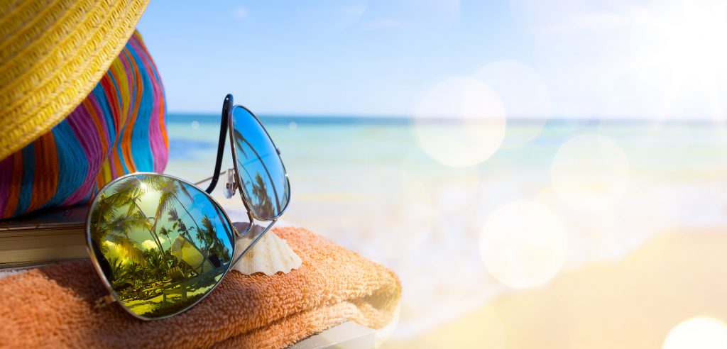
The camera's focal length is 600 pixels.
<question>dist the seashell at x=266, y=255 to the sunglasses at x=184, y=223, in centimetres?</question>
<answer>3.9 centimetres.</answer>
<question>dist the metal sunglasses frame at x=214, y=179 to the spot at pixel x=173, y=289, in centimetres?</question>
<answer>7.0 centimetres.</answer>
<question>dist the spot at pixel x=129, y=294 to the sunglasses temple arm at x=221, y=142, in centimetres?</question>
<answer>8.6 centimetres.</answer>
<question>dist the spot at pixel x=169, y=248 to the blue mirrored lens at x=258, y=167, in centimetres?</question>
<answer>7.8 centimetres.</answer>
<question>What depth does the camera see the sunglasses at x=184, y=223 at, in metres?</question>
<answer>0.232 metres.</answer>
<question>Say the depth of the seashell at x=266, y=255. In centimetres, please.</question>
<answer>25.4 centimetres.</answer>
